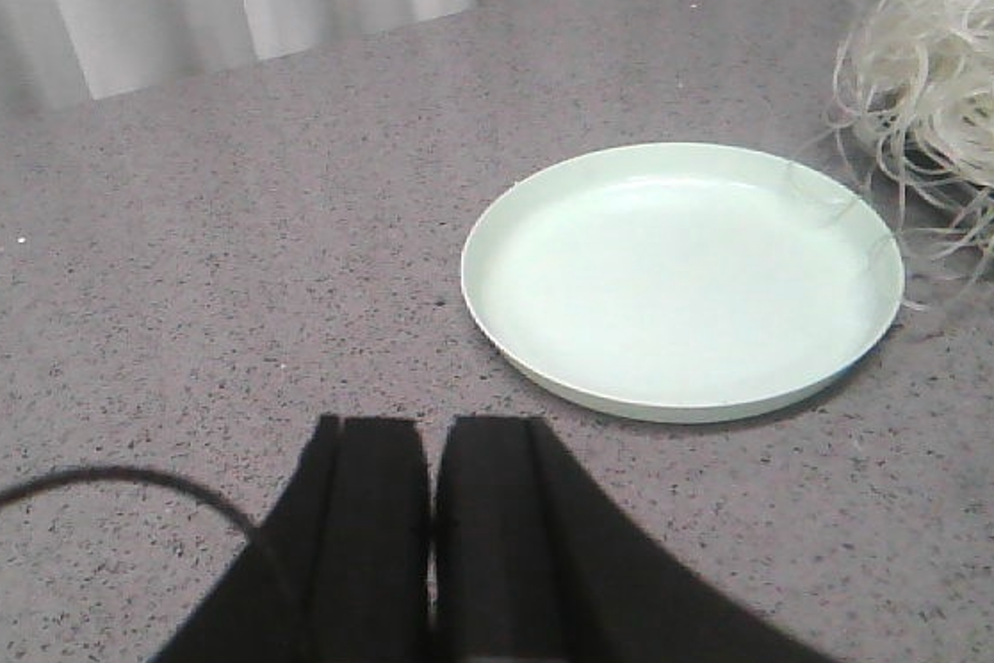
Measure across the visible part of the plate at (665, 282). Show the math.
Real size ≈ 18.1 cm
Opposite edges: (462, 282), (902, 282)
Size in pixels = 902 - 462 = 440 px
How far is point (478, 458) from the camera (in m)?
0.105
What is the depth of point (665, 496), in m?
0.314
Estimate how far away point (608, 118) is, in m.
0.537
